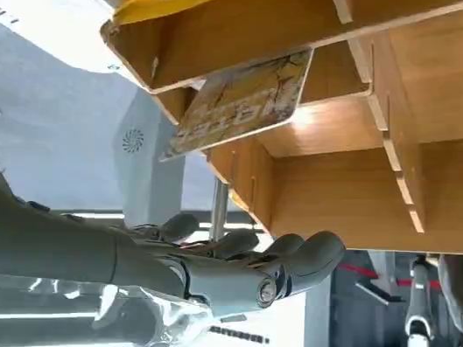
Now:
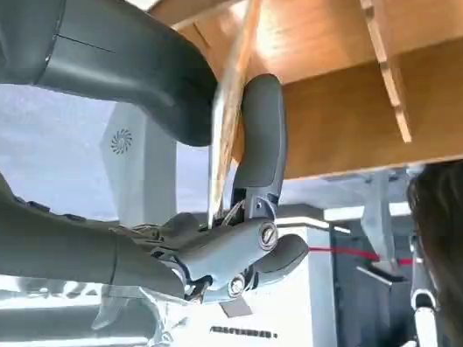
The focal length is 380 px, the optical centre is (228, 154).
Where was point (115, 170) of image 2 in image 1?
[126, 169]
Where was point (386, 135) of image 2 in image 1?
[400, 218]
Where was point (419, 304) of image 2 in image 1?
[413, 331]
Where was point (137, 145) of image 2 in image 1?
[148, 146]
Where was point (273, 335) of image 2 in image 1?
[265, 340]
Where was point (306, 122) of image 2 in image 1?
[322, 191]
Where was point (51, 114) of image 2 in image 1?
[67, 103]
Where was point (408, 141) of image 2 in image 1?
[421, 231]
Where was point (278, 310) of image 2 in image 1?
[272, 316]
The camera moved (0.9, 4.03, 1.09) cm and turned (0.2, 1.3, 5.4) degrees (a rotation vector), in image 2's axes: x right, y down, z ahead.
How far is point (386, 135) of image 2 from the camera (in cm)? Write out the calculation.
Match in image 1: (400, 218)
Lens distortion: small
With the camera's turn undone = (400, 218) rotated by (-0.2, -1.3, -5.4) degrees = (395, 203)
Disparity in y = 203 − 135 = 68 px
Pixels from centre = 203 − 154 = 49 px
Depth = (focal length × move down − pixels from centre × move ahead) / disparity = (380 × 4.03 − 49 × 1.09) / 68 = (1531.4 − 53.41) / 68 = 1477.99 / 68 = 21.7 cm
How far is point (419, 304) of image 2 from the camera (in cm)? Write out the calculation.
Match in image 1: (413, 331)
Lens distortion: small
With the camera's turn undone = (413, 331) rotated by (-0.2, -1.3, -5.4) degrees = (418, 313)
Disparity in y = 313 − 304 = 9 px, too small to triangulate
Depth by eye ≈ 172.1 cm
